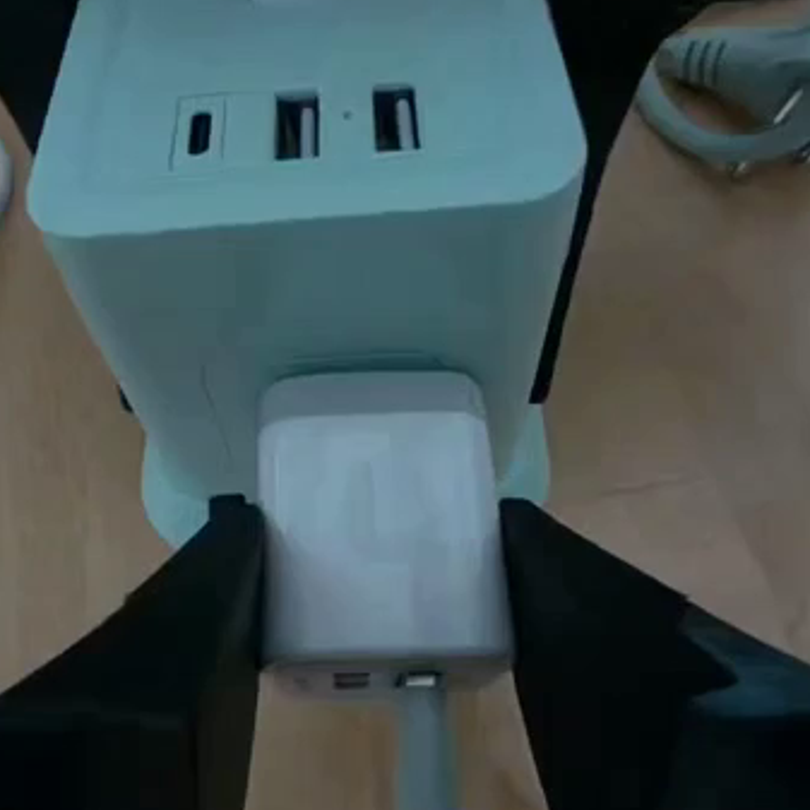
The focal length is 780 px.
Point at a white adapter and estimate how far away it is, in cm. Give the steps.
Position in the image: (385, 575)
Edges: (377, 374), (390, 694)
Apparent span = √((390 - 377)² + (694 - 374)²) = 320 px
Physical span ≈ 4.5 cm
Depth = focal length × physical span / apparent span = 780 × 4.5 / 320 = 11.0 cm
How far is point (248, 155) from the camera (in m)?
0.09
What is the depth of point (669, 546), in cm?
14.3
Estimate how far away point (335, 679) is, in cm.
10.8
